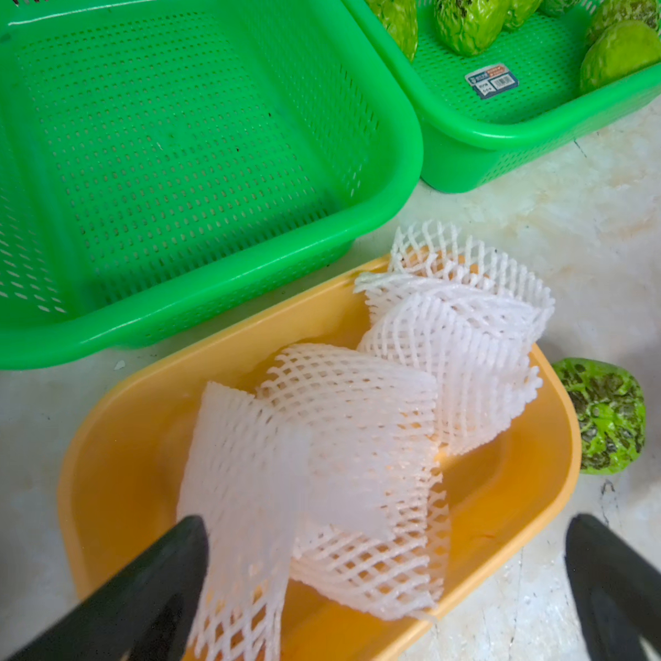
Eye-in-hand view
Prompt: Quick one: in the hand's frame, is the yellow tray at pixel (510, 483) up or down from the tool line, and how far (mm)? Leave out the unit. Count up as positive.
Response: -102

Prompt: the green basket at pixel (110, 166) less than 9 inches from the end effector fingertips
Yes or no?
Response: No

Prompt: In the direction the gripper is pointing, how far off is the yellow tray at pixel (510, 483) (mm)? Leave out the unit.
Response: 107

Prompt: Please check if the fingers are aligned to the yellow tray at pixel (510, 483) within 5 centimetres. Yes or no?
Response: No

